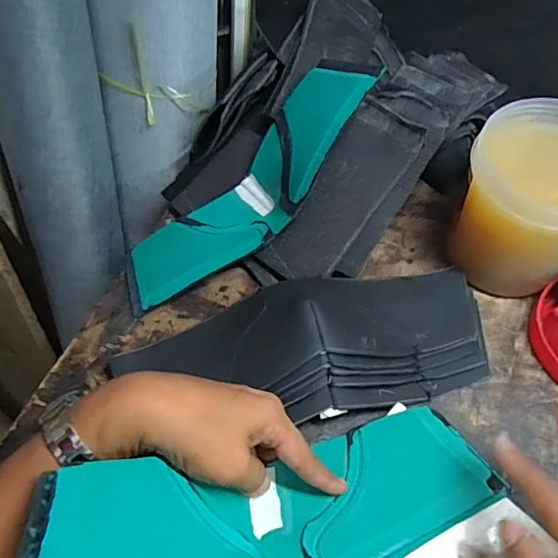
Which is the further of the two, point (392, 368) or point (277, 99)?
point (277, 99)

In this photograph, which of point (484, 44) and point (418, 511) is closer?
point (418, 511)

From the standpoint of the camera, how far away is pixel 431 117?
464mm

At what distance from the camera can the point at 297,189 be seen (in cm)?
46.1

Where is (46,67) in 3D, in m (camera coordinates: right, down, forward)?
(-0.205, -0.186, 0.446)

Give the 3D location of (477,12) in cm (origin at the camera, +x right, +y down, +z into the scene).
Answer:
(22.2, -29.7, 56.5)

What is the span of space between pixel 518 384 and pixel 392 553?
0.599 feet

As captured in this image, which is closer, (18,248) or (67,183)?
(67,183)

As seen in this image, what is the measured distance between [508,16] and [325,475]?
0.53 m

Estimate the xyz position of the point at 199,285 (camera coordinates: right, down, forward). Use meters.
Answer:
(-0.073, 0.006, 0.468)

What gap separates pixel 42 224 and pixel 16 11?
0.23 meters

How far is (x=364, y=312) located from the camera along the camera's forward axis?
0.42m

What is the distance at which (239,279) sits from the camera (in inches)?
18.74

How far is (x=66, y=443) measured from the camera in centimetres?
26.2

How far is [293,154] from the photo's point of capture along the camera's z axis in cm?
46.3

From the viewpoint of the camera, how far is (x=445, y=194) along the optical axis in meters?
0.53

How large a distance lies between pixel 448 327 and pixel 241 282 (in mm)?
188

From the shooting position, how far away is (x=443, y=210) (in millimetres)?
517

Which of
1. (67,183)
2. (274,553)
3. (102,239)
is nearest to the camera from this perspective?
(274,553)

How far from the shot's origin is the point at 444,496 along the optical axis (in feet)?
1.13

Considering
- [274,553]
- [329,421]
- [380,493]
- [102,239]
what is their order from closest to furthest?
[274,553] < [380,493] < [329,421] < [102,239]

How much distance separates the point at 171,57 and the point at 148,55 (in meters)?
0.02

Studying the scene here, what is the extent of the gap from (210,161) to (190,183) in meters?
0.03
